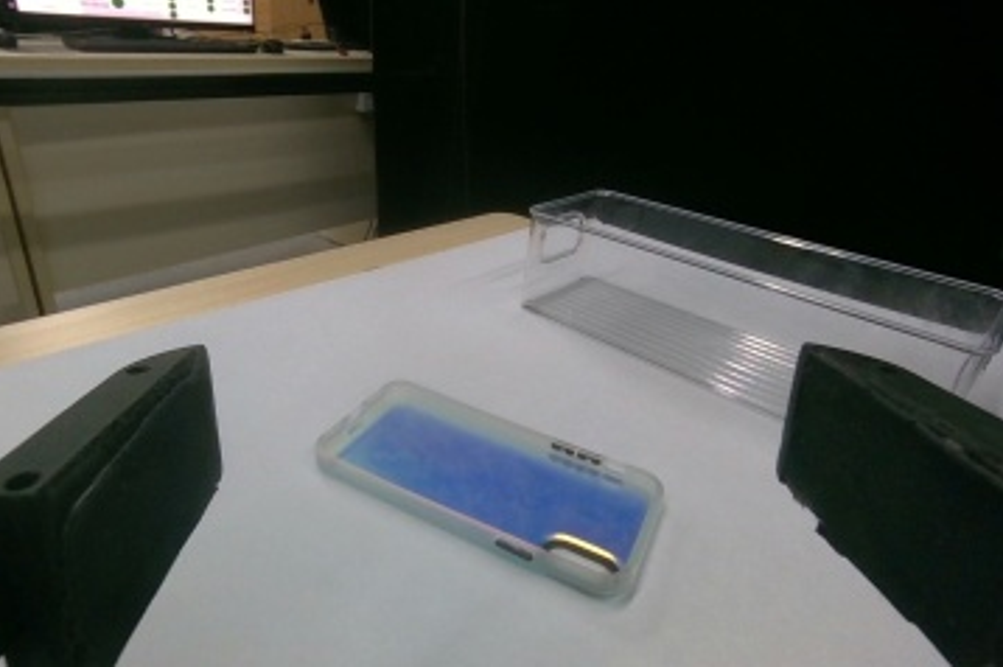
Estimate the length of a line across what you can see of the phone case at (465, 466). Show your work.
Physical size ≈ 14.9 cm
Edge pixels: (350, 415), (650, 548)
Size in the image = √((650 − 350)² + (548 − 415)²) = 328 px
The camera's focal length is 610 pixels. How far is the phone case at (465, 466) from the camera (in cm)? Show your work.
Depth = focal length × physical size / size in the image = 610 × 14.9 / 328 = 27.7 cm
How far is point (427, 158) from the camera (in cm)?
144.5
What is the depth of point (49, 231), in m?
1.318
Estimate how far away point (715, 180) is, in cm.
94.4
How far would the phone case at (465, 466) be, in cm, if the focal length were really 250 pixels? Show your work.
Depth = focal length × physical size / size in the image = 250 × 14.9 / 328 = 11.4 cm
